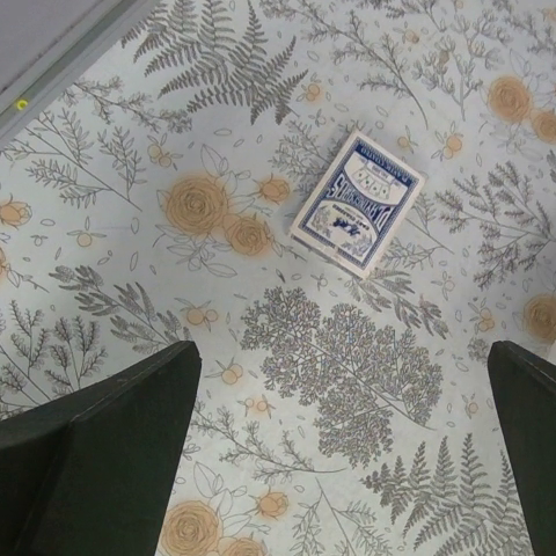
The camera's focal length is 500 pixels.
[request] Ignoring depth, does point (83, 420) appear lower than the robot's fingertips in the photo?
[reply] yes
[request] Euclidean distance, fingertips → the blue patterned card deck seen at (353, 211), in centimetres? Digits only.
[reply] 21.6
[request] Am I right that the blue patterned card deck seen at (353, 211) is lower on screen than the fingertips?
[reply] no
